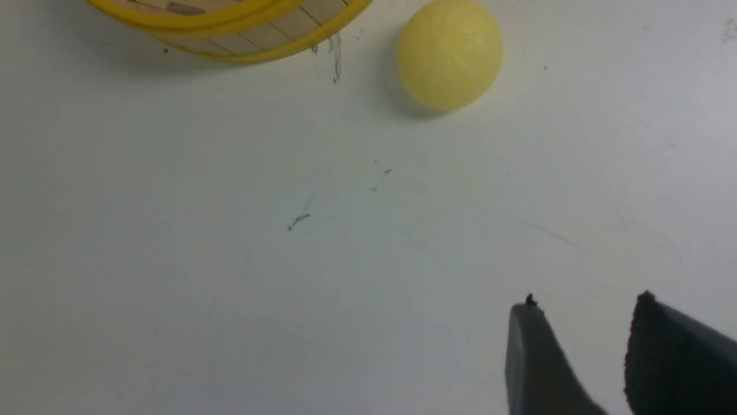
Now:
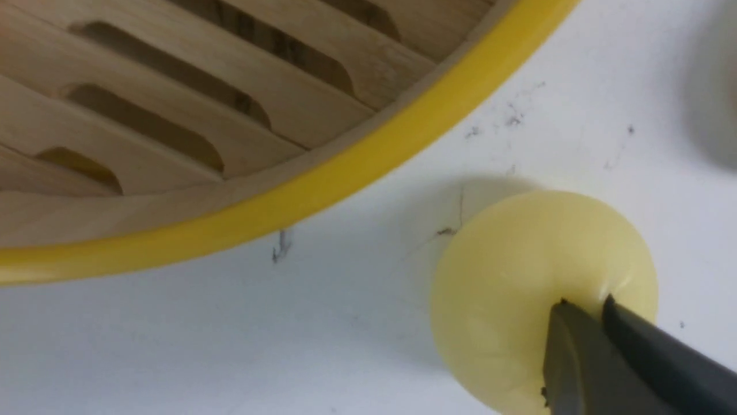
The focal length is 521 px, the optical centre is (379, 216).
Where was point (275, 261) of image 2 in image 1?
[335, 83]
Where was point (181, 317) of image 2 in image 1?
[296, 121]
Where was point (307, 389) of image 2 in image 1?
[357, 149]
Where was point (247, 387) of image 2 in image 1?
[329, 153]
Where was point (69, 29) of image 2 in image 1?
out of view
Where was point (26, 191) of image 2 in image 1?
[234, 44]
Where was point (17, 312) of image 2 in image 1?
[227, 134]
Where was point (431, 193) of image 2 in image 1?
[398, 32]
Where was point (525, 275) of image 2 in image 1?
[425, 29]
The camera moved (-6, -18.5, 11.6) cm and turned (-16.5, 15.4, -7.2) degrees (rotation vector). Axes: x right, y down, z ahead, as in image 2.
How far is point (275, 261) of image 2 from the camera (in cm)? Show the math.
Match in image 1: (335, 83)
Lens distortion: small
Without the rotation = (335, 83) rotated by (16.5, -15.4, 7.2) degrees = (202, -126)
Shift in y = -126 - 261 = -387 px
Pixels from centre = -126 - 216 = -342 px
Depth = (focal length × move down - pixels from centre × move ahead) / shift = (521 × (-18.5) - (-342) × 11.6) / (-387) = (-9638.5 - (-3967.2)) / (-387) = -5671.3 / (-387) = 14.7 cm
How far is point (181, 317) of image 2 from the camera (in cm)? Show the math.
Match in image 1: (296, 121)
Lens distortion: small
Without the rotation = (296, 121) rotated by (16.5, -15.4, 7.2) degrees = (149, -87)
Shift in y = -87 - 317 = -404 px
Pixels from centre = -87 - 216 = -303 px
Depth = (focal length × move down - pixels from centre × move ahead) / shift = (521 × (-18.5) - (-303) × 11.6) / (-404) = (-9638.5 - (-3514.8)) / (-404) = -6123.7 / (-404) = 15.2 cm
